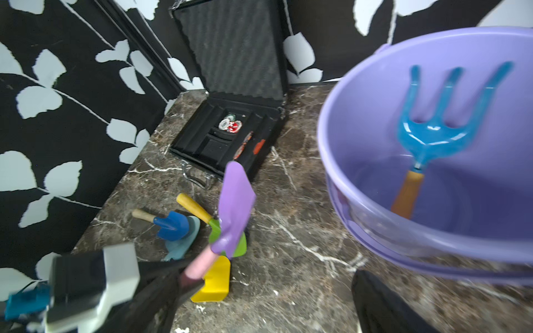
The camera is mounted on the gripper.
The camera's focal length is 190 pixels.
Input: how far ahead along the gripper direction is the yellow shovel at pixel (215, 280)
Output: Roughly 15.4 centimetres ahead of the tips.
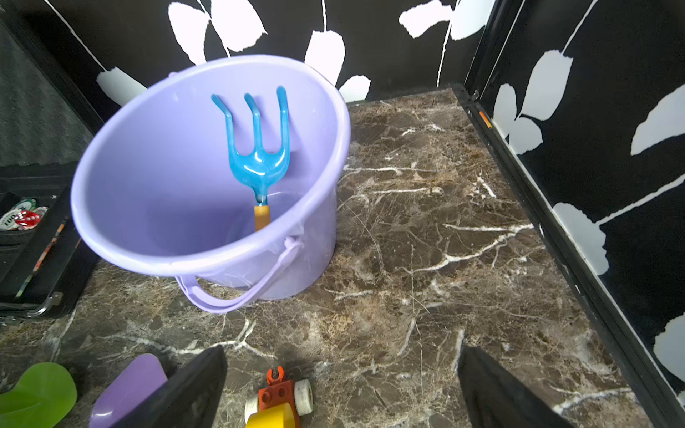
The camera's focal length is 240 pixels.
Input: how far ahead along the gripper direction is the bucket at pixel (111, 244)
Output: Roughly 6.2 centimetres ahead of the tips.
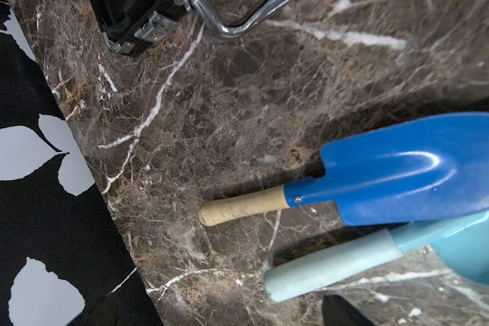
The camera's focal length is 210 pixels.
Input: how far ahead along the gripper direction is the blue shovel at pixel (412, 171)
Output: Roughly 4.6 centimetres ahead of the tips.
